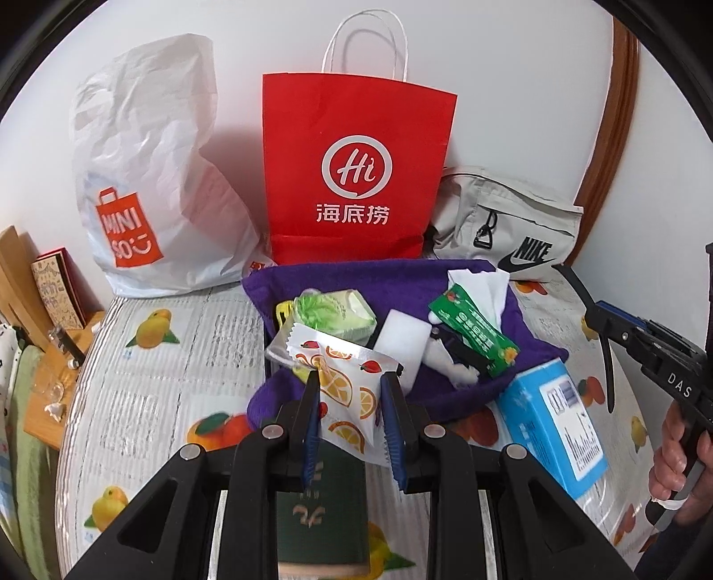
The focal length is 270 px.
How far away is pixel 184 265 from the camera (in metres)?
0.28

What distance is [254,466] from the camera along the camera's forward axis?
6.2 cm

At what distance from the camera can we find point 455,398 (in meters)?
0.24

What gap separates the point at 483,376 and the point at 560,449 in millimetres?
131

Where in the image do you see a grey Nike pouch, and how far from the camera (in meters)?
(508, 223), 0.370 meters

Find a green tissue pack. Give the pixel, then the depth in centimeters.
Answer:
[334,312], 26.6 centimeters

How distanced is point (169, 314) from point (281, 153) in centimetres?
25.3

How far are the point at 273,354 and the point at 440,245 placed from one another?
336mm

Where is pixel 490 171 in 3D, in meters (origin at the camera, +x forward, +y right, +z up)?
(0.337, 0.209, 0.209)

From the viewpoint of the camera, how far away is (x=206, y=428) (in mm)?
225

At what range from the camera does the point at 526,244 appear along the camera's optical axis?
15.19 inches

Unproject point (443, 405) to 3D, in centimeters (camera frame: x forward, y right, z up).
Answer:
(23.8, 8.7, -9.0)

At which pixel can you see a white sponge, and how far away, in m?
(401, 339), 0.278 m

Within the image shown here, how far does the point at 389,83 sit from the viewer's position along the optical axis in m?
0.23

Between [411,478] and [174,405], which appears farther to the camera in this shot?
[174,405]

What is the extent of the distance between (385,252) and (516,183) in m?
0.26

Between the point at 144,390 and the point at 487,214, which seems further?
the point at 487,214

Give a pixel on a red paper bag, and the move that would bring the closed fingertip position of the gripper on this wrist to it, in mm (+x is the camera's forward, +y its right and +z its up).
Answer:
[357, 179], offset (181, 7, 196)

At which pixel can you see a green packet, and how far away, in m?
(473, 330), 0.318 m

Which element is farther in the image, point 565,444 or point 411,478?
point 565,444

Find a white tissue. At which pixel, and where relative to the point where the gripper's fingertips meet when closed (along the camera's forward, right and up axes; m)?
(481, 286), offset (0.205, 0.174, 0.066)

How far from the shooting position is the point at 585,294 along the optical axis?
15.9 cm

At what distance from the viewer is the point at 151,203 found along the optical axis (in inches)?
8.10
